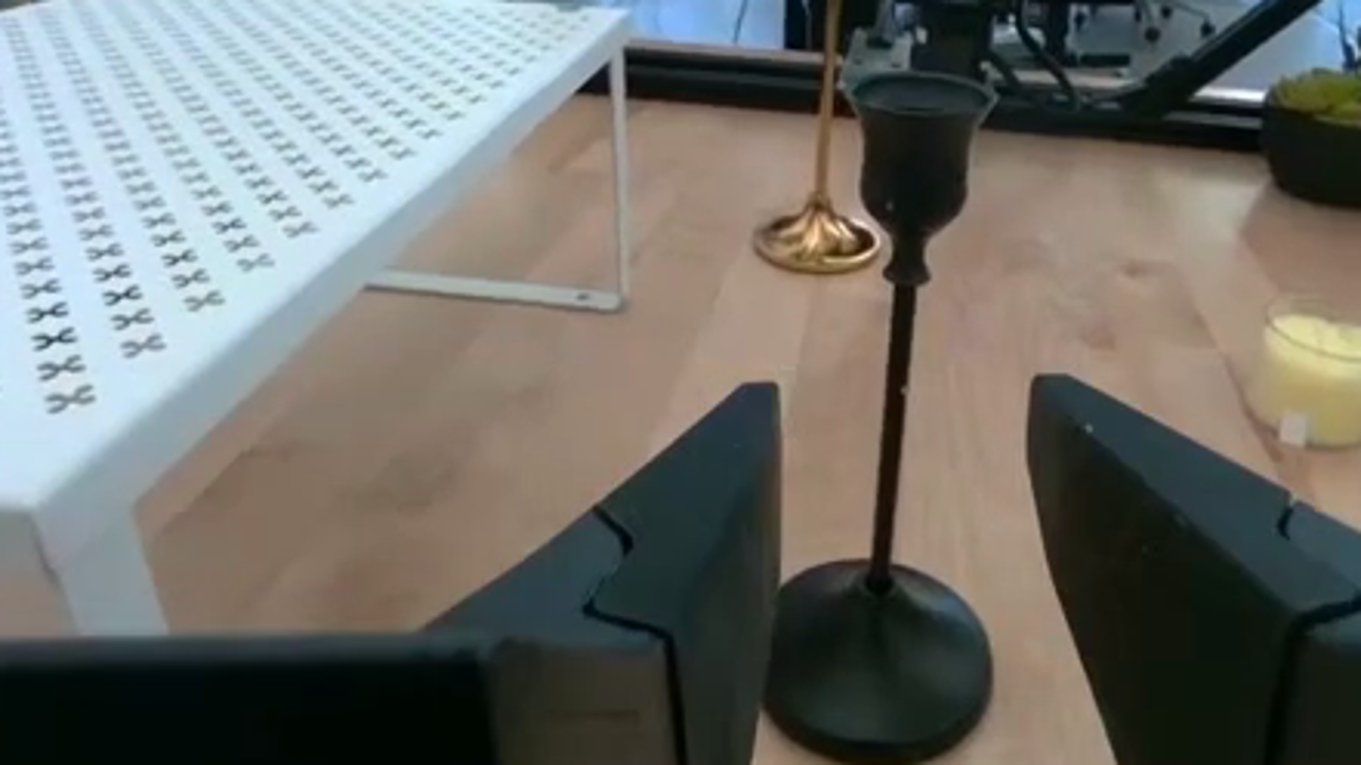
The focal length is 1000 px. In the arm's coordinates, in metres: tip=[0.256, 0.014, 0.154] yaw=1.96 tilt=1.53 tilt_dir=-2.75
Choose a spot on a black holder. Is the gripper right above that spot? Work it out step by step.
Black holder: pixel (881, 670)
Going straight down, the gripper lands: below the picture
Error right in the picture ≈ 0.018 m
Error up in the picture ≈ 0.109 m
Picture right, in the arm's axes = (cos(yaw), sin(yaw)) = (cos(1.96), sin(1.96)) = (-0.379, 0.925)
Picture up, in the arm's axes = (-sin(yaw), cos(yaw)) = (-0.925, -0.379)
Move = error right · picture right + error up · picture up = 0.018 · (-0.379, 0.925) + 0.109 · (-0.925, -0.379) = (-0.108, -0.025) m
Target = tip + move = (0.256, 0.014) + (-0.108, -0.025) = (0.148, -0.011) m
Distance to move = √((-0.108)² + (-0.025)²) = 0.111 m
Lined up (within 0.02 m)? 0.111 ≥ 0.02, so no
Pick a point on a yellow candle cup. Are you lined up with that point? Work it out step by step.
Yellow candle cup: pixel (1322, 377)
Going straight down, the gripper lands: below the picture
Error right in the picture ≈ 0.194 m
Error up in the picture ≈ 0.238 m
Picture right, in the arm's axes = (cos(yaw), sin(yaw)) = (cos(1.96), sin(1.96)) = (-0.379, 0.925)
Picture up, in the arm's axes = (-sin(yaw), cos(yaw)) = (-0.925, -0.379)
Move = error right · picture right + error up · picture up = 0.194 · (-0.379, 0.925) + 0.238 · (-0.925, -0.379) = (-0.294, 0.089) m
Target = tip + move = (0.256, 0.014) + (-0.294, 0.089) = (-0.038, 0.103) m
Distance to move = √((-0.294)² + 0.089²) = 0.307 m
Lined up (within 0.02 m)? 0.307 ≥ 0.02, so no
